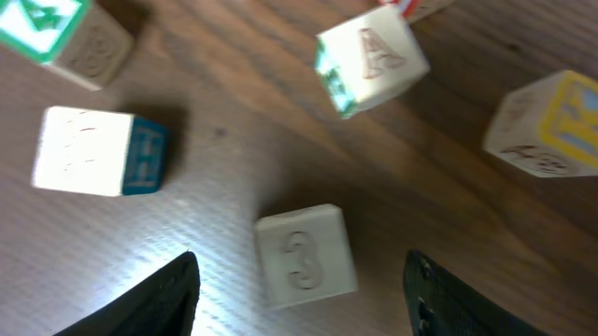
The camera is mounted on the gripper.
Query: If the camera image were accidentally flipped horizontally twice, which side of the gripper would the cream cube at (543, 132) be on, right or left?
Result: right
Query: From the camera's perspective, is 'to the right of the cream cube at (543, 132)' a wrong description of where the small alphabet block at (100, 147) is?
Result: yes
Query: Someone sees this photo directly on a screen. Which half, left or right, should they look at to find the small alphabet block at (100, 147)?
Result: left
